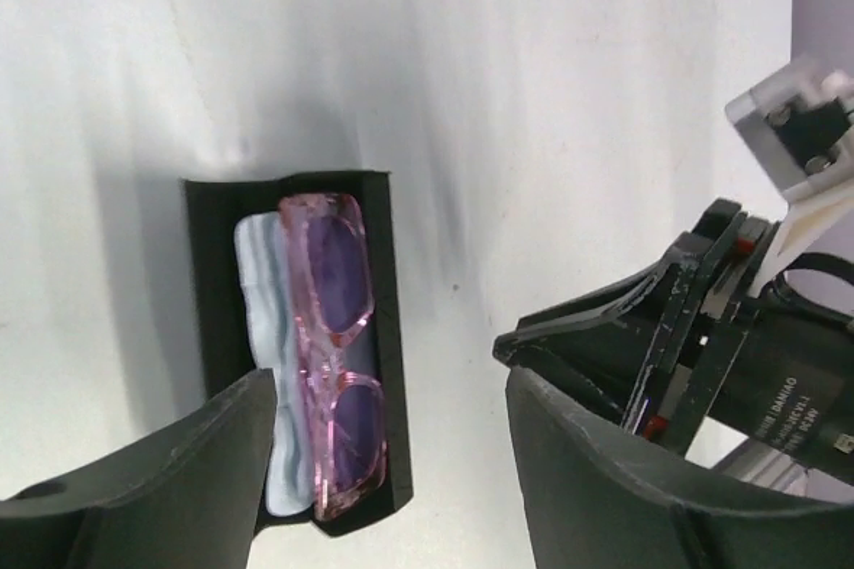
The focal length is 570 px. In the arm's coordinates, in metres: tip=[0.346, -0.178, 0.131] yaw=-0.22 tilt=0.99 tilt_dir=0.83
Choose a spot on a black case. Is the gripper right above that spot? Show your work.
Black case: pixel (219, 204)
Where the gripper would land: (229, 329)
Offset right in the image ≈ -0.004 m
Offset up in the image ≈ 0.052 m
Image right, in the arm's axes = (cos(yaw), sin(yaw)) = (cos(-0.22), sin(-0.22)) = (0.976, -0.218)
Image up, in the arm's axes = (-sin(yaw), cos(yaw)) = (0.218, 0.976)
Move = offset right · image right + offset up · image up = -0.004 · (0.976, -0.218) + 0.052 · (0.218, 0.976) = (0.007, 0.052) m
Target = tip + move = (0.346, -0.178) + (0.007, 0.052) = (0.353, -0.126) m
Distance to move = √(0.007² + 0.052²) = 0.052 m
Lined up (within 0.02 m)? 0.052 ≥ 0.02, so no
